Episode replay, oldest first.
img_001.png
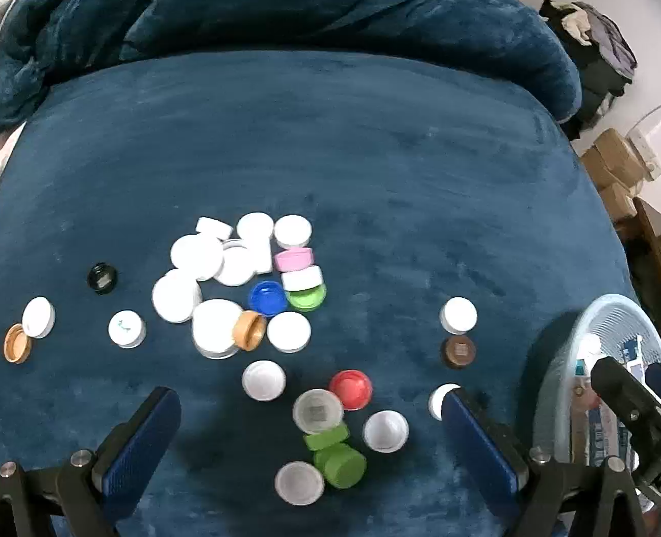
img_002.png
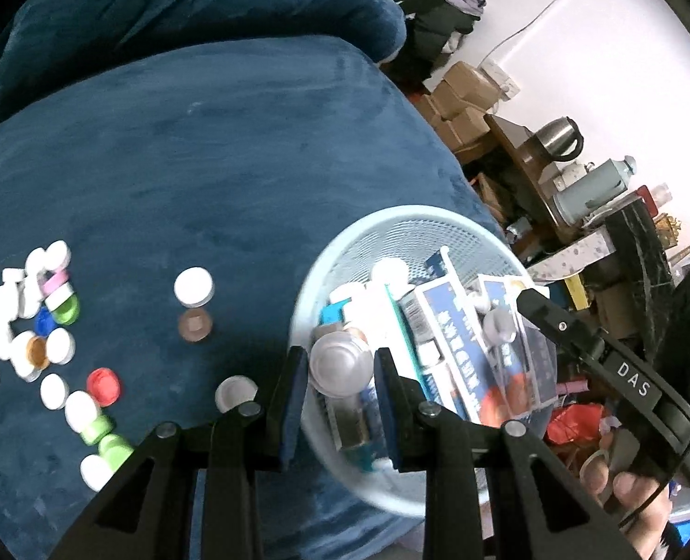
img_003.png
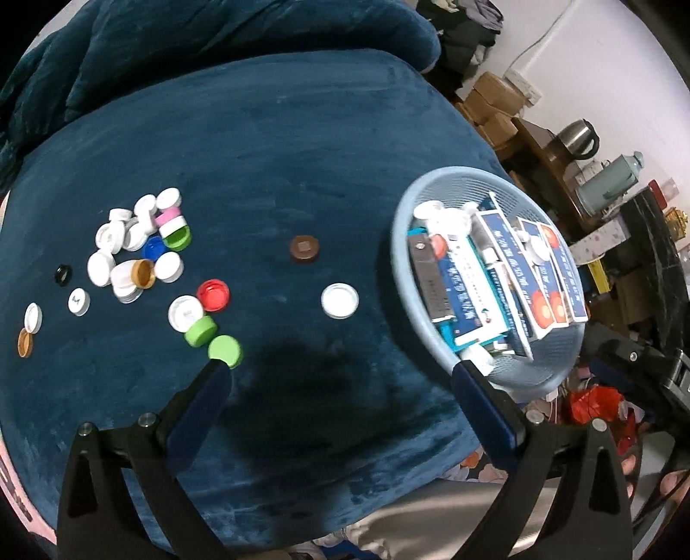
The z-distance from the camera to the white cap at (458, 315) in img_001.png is twenty-five centimetres.
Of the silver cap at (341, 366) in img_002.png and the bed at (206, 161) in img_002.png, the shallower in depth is the silver cap.
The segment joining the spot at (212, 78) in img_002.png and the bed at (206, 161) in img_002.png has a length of eighteen centimetres.
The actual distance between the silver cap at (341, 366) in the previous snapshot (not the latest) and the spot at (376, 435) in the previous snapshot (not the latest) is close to five centimetres.
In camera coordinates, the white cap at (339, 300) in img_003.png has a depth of twenty-four centimetres.
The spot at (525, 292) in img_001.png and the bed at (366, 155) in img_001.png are twenty-two centimetres apart.
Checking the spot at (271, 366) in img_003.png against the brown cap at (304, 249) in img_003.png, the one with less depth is the spot at (271, 366) in img_003.png.
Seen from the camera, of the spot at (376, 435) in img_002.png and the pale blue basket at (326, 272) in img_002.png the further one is the pale blue basket at (326, 272) in img_002.png.
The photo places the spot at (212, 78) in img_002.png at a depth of thirty centimetres.
